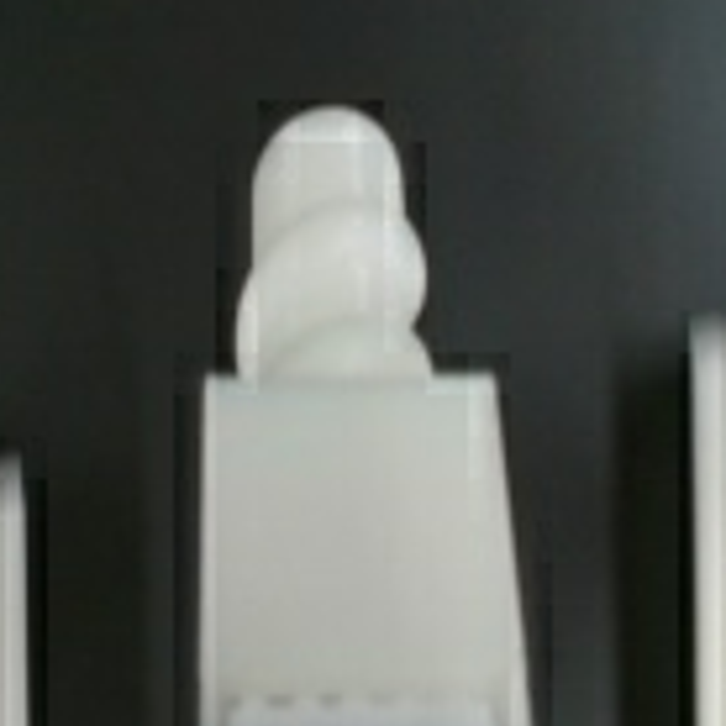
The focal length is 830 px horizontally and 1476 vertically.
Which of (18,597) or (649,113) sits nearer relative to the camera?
(18,597)

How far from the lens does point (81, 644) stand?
0.225 metres

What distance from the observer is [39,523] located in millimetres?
224

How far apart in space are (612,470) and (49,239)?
0.530ft

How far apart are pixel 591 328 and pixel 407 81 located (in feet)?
0.214

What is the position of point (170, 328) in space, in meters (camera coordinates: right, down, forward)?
(-0.053, -0.005, 0.227)

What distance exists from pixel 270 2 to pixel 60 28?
2.30 inches

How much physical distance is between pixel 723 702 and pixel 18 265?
0.675 ft

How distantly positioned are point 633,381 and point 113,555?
0.149m

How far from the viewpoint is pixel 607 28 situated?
0.789 feet

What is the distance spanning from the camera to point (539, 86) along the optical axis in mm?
238

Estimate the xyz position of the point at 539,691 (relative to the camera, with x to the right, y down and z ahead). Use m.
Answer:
(0.049, 0.052, 0.235)

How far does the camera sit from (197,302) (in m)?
0.227

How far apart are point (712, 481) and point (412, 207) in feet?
0.305

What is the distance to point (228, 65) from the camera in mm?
229

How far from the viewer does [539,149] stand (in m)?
0.238

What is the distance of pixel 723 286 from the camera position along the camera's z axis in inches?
9.59

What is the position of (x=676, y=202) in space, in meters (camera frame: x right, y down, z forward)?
(0.088, -0.025, 0.243)

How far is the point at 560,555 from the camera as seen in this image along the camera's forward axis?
238mm
